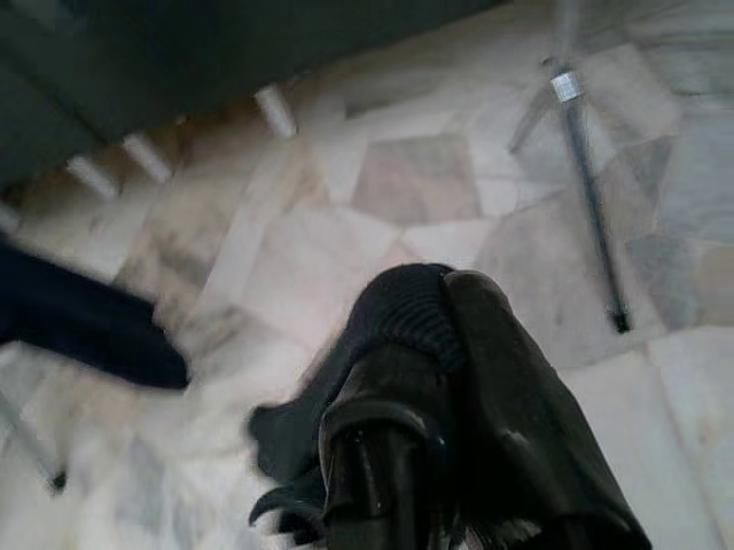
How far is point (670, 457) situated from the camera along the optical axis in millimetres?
651

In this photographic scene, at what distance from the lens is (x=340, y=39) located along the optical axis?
3.086 ft

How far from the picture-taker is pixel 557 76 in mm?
624

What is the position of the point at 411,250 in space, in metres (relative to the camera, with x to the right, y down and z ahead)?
(0.090, -0.041, 0.955)

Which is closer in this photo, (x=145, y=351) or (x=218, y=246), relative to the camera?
(x=145, y=351)

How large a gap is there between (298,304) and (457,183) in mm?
427

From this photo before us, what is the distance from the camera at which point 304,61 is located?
3.212ft

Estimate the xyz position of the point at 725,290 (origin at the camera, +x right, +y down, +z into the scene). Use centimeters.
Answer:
(58.5, 3.2, 75.3)

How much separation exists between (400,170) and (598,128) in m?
0.42

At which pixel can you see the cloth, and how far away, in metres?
(401, 334), 0.067 metres

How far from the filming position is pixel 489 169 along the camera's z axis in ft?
3.27

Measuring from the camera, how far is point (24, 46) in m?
0.91

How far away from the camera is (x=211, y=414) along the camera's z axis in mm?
912

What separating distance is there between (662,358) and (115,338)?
0.90 meters

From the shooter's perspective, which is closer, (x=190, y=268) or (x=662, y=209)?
(x=662, y=209)

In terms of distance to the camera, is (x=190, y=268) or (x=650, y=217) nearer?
(x=650, y=217)

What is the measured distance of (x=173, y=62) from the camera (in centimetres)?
96.3

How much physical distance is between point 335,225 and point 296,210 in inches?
4.95
